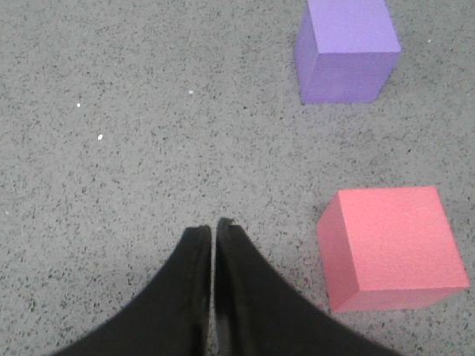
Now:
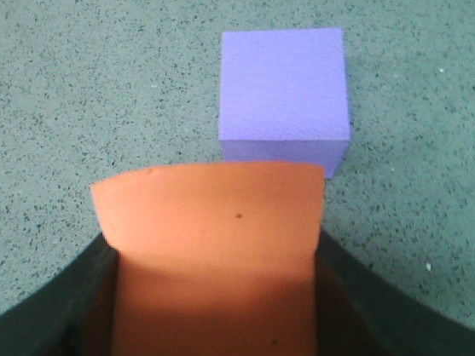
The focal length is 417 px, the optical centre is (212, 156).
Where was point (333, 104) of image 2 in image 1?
[386, 34]
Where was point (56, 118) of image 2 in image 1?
[164, 71]
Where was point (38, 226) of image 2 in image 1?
[165, 139]
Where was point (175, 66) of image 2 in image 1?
[248, 38]
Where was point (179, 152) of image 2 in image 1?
[263, 90]
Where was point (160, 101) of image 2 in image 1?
[242, 59]
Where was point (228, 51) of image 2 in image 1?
[312, 7]
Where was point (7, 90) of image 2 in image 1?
[121, 53]
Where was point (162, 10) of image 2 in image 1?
[231, 4]
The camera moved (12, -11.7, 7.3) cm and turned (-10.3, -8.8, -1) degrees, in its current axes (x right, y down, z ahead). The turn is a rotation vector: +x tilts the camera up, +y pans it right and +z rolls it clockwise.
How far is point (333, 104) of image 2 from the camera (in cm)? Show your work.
Same point in image 1: (386, 34)
Lens distortion: small
Without the rotation = (386, 34) rotated by (10.3, 8.8, 1) degrees = (488, -64)
Disparity in y = -64 - 104 = -168 px
Pixels from centre = -64 - 156 = -220 px
Depth = (focal length * move down - pixels from centre * move ahead) / disparity = (417 * (-11.7) - (-220) * 7.3) / (-168) = (-4878.9 - (-1606)) / (-168) = -3272.9 / (-168) = 19.5 cm
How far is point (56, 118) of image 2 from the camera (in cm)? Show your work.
Same point in image 1: (164, 71)
Lens distortion: small
Without the rotation = (164, 71) rotated by (10.3, 8.8, 1) degrees = (230, -11)
Disparity in x = 230 - 56 = 174 px
Pixels from centre = 230 - 212 = 18 px
Depth = (focal length * move right - pixels from centre * move ahead) / disparity = (417 * 12 - 18 * 7.3) / 174 = (5004 - 131.4) / 174 = 4872.6 / 174 = 28.0 cm
